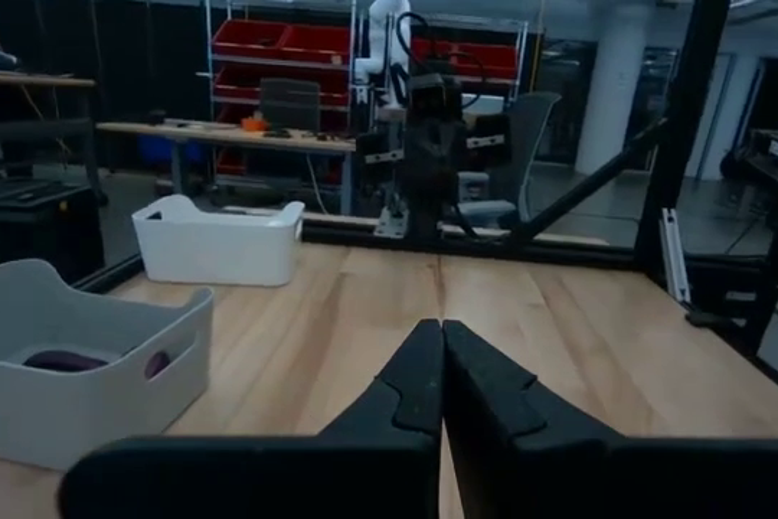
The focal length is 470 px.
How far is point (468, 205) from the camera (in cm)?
180.4
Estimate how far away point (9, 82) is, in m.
2.928
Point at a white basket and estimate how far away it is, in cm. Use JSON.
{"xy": [202, 247], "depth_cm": 55.5}
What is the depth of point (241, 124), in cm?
325.6
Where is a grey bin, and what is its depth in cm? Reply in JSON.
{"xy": [25, 415], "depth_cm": 27.5}
